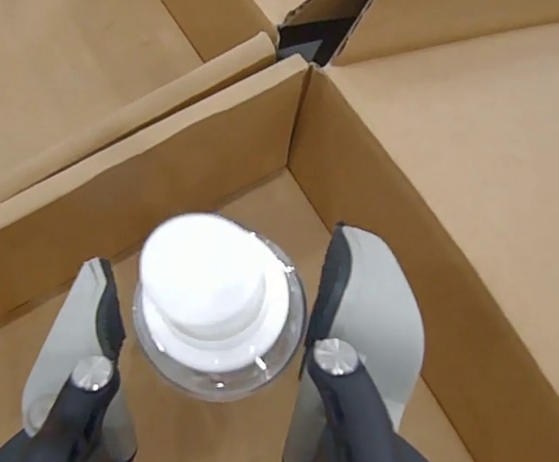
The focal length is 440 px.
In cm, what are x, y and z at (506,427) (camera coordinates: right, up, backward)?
(7.7, -6.7, -14.9)

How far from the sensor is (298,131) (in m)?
0.18

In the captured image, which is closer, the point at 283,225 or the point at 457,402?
the point at 457,402

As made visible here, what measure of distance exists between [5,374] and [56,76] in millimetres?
149

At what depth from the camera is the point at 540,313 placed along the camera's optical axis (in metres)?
0.13

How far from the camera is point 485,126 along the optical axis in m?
0.16

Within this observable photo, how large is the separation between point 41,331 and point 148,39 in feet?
0.51

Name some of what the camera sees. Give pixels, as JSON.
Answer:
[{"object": "white cap", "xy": [205, 298]}]

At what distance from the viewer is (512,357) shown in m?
0.13

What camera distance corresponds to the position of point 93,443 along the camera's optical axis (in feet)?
0.23

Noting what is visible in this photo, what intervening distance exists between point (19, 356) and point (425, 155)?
180 millimetres

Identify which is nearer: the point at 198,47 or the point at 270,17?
the point at 270,17

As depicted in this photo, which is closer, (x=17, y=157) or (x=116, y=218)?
(x=116, y=218)

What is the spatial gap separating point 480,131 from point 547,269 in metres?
0.05

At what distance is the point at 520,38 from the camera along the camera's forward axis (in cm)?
20.7

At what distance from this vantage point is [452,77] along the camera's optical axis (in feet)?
0.56

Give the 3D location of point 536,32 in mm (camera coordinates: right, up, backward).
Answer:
(119, 93, -216)

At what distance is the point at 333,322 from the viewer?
9.8cm
